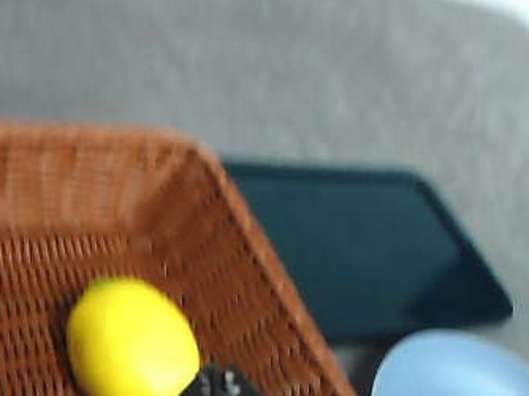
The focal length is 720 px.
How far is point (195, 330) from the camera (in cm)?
41.7
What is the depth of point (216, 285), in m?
0.415
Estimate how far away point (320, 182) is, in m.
0.580
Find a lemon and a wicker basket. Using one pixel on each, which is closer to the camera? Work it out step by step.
Lemon: at (132, 346), depth ≈ 32.7 cm
Wicker basket: at (2, 216), depth ≈ 39.7 cm
Comparison: 32.7 < 39.7
Answer: lemon
